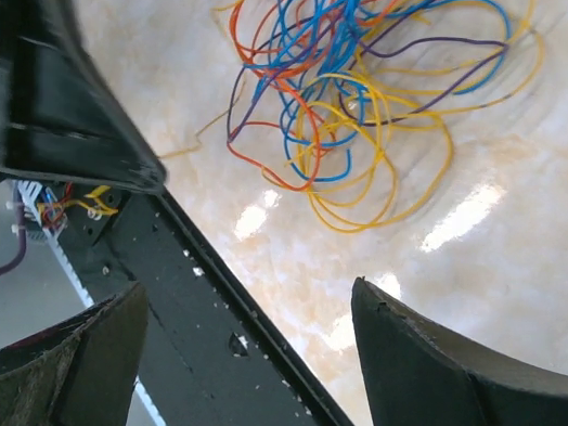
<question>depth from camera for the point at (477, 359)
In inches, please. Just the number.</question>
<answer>3.3</answer>
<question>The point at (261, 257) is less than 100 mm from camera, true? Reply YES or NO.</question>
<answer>NO.</answer>
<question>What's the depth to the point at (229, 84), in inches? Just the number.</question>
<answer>12.7</answer>
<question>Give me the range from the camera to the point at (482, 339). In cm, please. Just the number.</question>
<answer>23.3</answer>
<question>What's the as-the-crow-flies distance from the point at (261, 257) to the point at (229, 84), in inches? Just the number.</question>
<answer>5.2</answer>
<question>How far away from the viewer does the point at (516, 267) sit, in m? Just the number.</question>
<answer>0.227</answer>
